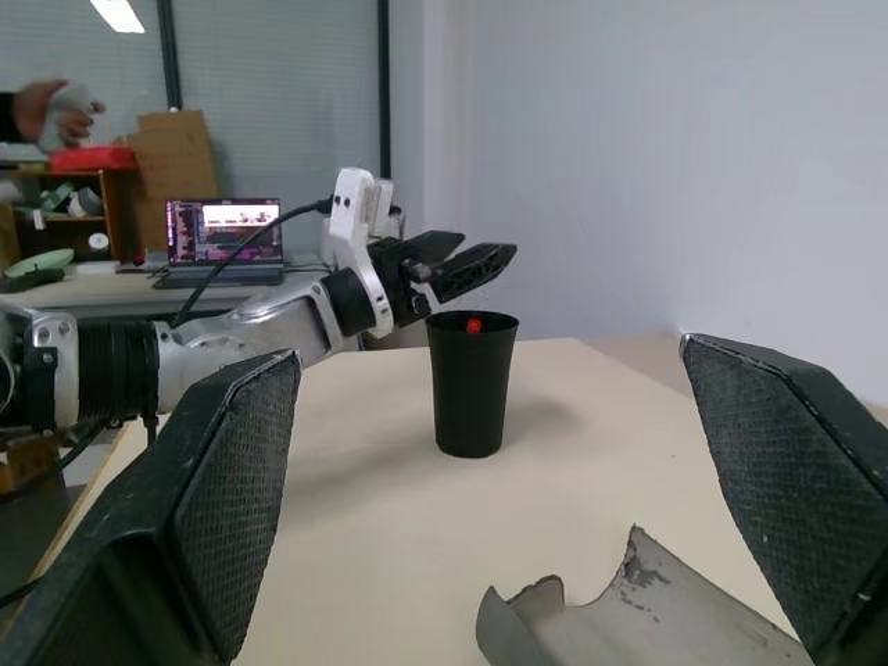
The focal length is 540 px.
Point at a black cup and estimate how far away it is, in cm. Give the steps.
Pixel: (469, 391)
Opposite edges: (433, 384), (507, 384)
Apparent size = 507 - 433 = 74 px
True size ~ 6.4 cm
Distance = focal length * true size / apparent size = 540 * 6.4 / 74 = 46.7 cm
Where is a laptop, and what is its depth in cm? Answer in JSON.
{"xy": [199, 243], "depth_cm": 153.2}
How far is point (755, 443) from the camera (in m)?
0.078
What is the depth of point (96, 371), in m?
0.306
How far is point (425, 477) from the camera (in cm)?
43.6
